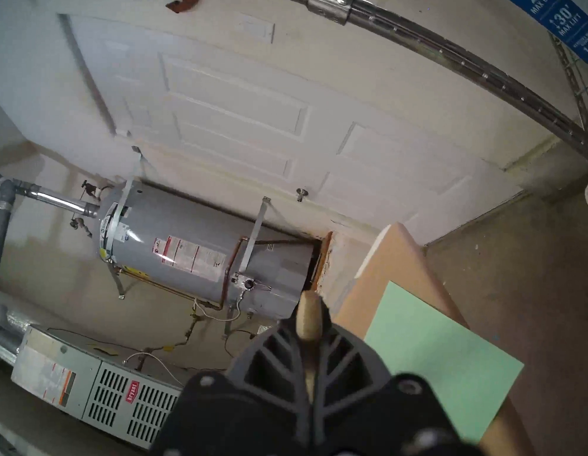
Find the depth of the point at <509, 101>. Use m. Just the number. 0.27
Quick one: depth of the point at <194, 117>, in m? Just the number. 1.36
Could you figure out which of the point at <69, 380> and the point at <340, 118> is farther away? point at <69, 380>
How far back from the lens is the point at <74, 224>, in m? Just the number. 2.19
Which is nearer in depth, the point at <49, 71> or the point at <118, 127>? point at <49, 71>
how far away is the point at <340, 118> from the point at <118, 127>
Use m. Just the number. 1.34
